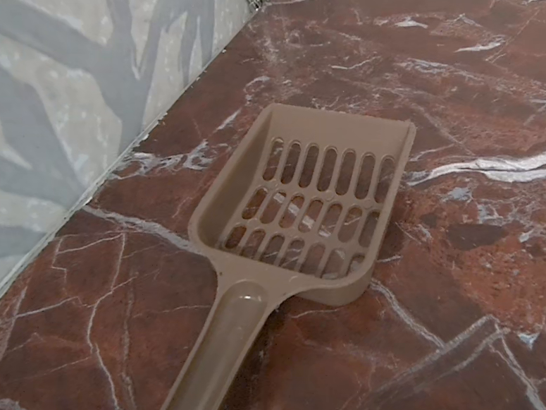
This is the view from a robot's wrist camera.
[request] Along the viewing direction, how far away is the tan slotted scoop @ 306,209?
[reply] 243 millimeters.
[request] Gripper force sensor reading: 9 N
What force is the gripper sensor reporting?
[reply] The gripper force sensor is reporting 9 N.
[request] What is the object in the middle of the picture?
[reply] It is a slotted scoop, like the kind used for cat litter.
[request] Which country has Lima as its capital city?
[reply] Lima is the capital city of Peru.
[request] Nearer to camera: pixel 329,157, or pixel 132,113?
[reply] Pixel 329,157.
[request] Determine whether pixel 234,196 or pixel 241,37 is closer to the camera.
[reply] Pixel 234,196 is closer.
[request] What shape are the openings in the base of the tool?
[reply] The openings are elongated slots with rounded ends.
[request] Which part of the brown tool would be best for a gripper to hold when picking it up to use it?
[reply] It is best to grip it by the handle.
